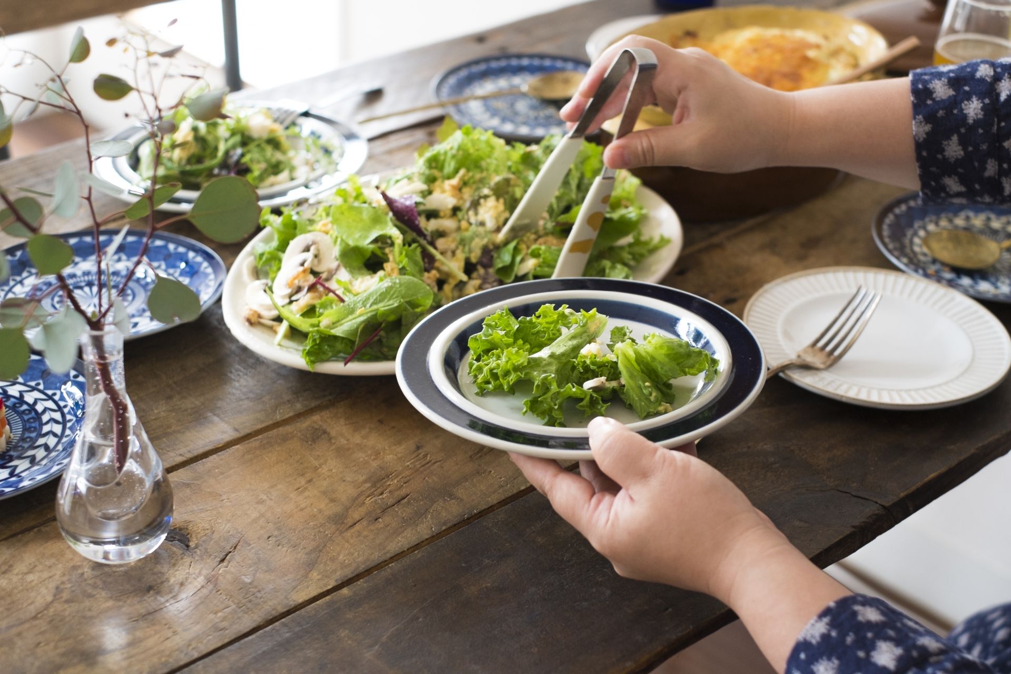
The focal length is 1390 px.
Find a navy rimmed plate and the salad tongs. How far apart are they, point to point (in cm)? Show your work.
Navy rimmed plate: at (621, 308), depth ≈ 86.8 cm
Salad tongs: at (567, 157), depth ≈ 99.8 cm
Offset in the image plane ≈ 11.5 cm
Depth offset = 99.8 − 86.8 = 13.0 cm
Total distance = √(offset in the image plane² + depth offset²) = √(11.5² + 13.0²) = 17.4 cm
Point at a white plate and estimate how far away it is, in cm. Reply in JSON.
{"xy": [294, 357], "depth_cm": 89.7}
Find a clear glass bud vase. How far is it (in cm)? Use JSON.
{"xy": [111, 468], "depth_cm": 75.9}
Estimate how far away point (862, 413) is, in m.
0.910
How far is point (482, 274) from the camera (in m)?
0.985
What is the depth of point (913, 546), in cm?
137.6
